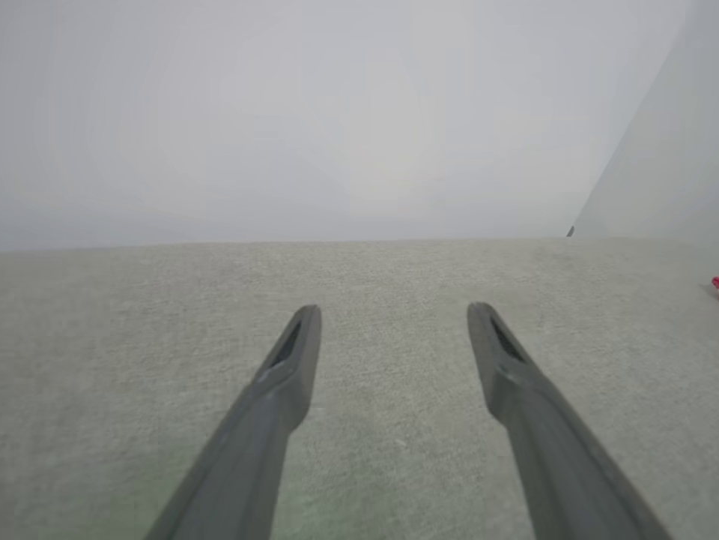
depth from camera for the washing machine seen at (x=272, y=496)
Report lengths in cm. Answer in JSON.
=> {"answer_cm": null}
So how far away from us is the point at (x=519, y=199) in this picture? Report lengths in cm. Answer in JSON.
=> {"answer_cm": 53}
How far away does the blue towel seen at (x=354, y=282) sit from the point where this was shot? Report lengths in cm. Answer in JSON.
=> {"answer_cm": null}
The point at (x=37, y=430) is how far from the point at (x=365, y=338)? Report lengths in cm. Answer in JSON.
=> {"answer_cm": 14}
